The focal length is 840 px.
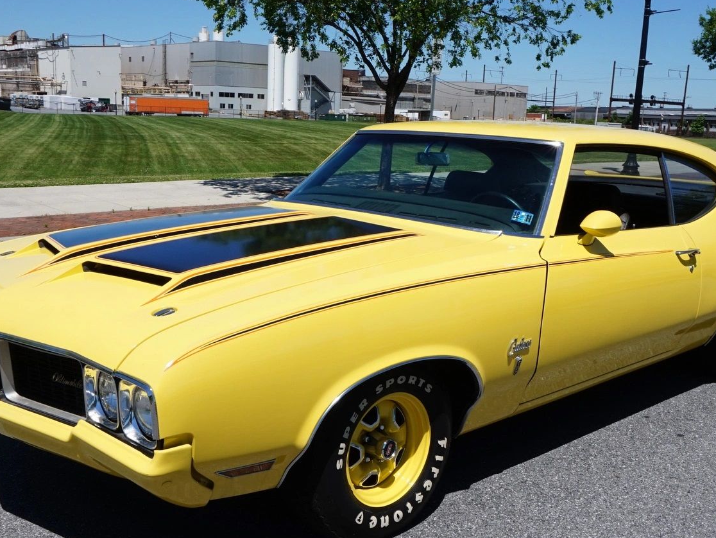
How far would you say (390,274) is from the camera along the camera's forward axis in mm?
3107

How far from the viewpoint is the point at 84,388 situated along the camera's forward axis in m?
2.71

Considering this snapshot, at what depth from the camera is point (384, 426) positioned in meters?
3.21

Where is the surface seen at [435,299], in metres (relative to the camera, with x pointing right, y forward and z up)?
(0.29, 3.12, -0.11)

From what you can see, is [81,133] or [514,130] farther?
[81,133]

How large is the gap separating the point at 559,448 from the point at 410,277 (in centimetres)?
165

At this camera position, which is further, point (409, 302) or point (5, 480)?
point (5, 480)

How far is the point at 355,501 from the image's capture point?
3057 millimetres

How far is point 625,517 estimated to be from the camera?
351 centimetres

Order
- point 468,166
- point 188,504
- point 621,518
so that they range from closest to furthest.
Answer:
point 188,504, point 621,518, point 468,166

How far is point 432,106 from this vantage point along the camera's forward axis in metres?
21.8

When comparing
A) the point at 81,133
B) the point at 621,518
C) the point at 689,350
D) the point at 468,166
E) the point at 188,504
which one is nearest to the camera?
the point at 188,504

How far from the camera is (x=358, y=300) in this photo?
9.53 feet

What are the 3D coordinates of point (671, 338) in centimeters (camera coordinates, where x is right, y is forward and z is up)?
(166, 440, -36)

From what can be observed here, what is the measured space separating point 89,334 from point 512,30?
12468 mm

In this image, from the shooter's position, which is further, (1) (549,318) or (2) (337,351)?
(1) (549,318)

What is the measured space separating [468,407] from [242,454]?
110 centimetres

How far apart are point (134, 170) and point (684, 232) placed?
629 inches

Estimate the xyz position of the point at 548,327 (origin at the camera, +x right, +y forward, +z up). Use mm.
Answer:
(817, 3573, -248)

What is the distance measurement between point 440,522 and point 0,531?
1725mm

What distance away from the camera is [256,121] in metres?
51.1

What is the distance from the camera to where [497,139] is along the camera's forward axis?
4.12m

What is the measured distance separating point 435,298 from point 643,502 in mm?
1445
